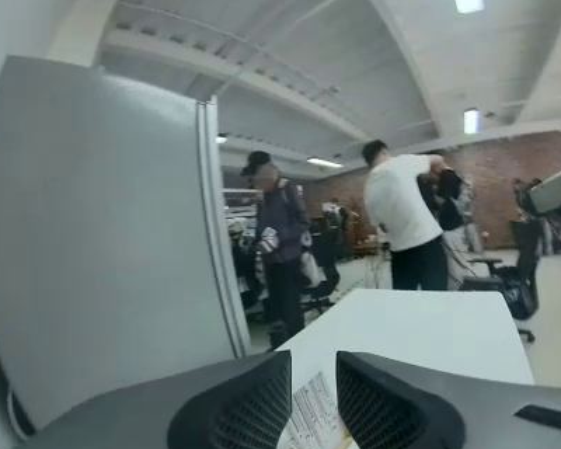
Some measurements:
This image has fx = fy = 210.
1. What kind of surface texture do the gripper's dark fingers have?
They are covered in rows of fine ridges.
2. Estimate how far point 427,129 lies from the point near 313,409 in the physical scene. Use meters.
5.19
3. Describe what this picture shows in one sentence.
A gripper's two dark fingers are in front of a white table in a large indoor workspace, with a grey panel on the left and several people standing in the background.
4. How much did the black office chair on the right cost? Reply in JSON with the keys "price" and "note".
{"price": null, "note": "The photo doesn't show what the chair cost, so I can't tell."}
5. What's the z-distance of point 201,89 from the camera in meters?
2.53
